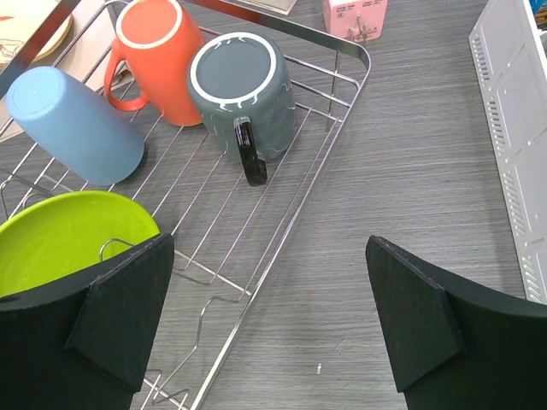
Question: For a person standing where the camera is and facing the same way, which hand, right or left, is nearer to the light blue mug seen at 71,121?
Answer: Left.

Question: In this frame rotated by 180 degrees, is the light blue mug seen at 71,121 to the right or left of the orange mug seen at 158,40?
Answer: Right.

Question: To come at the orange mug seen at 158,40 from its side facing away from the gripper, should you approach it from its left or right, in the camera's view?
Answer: Left.

